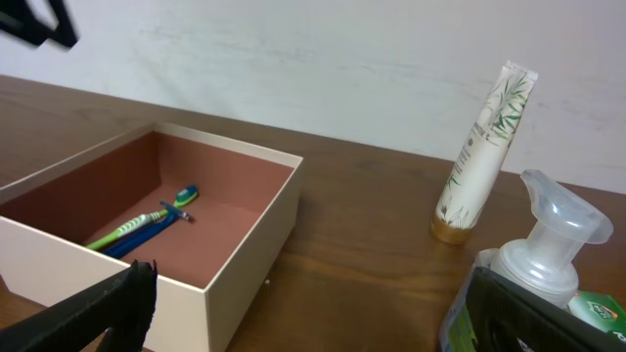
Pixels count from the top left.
The lateral move that lines the hand up with the white tube at x=486, y=155 is 0.177 m right.
The off-center distance of the pump bottle at x=548, y=243 from the gripper centerline is 0.134 m right.
The lateral offset of the green soap box at x=598, y=315 from the gripper fingertips is 0.261 m right.
To line up on the green soap box at x=598, y=315, the camera view shows the gripper should go down.
